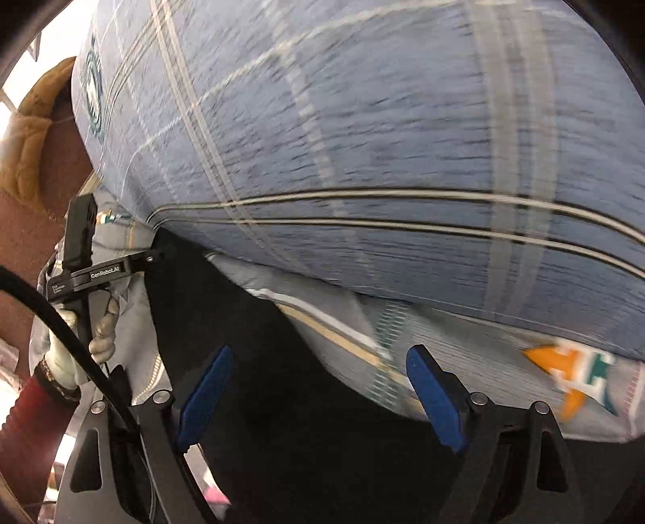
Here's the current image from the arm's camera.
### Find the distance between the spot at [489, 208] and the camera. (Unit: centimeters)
6.8

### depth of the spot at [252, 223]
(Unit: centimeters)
14.9

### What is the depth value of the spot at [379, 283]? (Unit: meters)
0.138

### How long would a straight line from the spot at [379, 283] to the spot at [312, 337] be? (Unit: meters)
0.067

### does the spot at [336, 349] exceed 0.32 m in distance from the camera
nope

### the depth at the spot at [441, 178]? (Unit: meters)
0.071

